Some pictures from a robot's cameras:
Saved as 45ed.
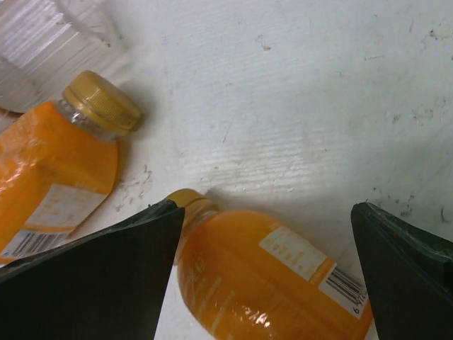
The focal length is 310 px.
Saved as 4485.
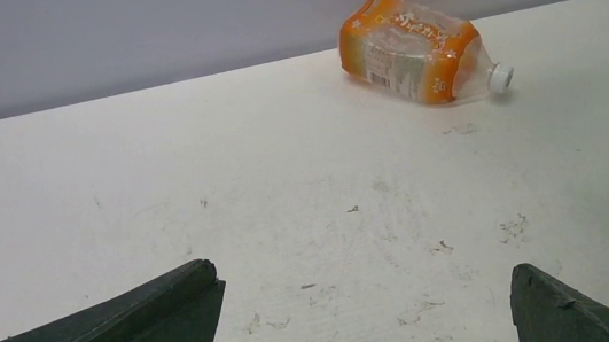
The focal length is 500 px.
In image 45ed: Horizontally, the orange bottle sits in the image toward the left.
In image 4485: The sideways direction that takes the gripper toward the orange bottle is right.
